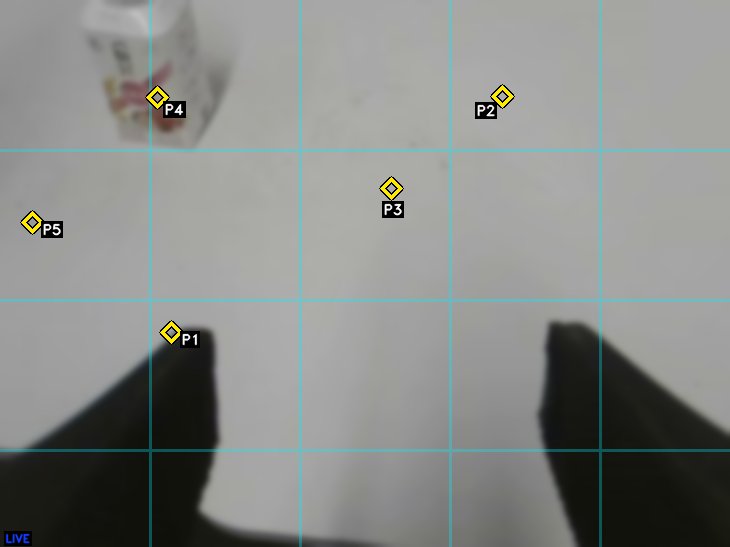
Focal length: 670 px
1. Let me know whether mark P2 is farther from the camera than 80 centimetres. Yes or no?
no
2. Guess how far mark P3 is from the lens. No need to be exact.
45 centimetres
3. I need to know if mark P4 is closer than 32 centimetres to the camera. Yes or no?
no
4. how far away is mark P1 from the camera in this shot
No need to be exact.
39 centimetres
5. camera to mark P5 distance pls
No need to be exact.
43 centimetres
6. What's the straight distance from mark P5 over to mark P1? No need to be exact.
13 centimetres
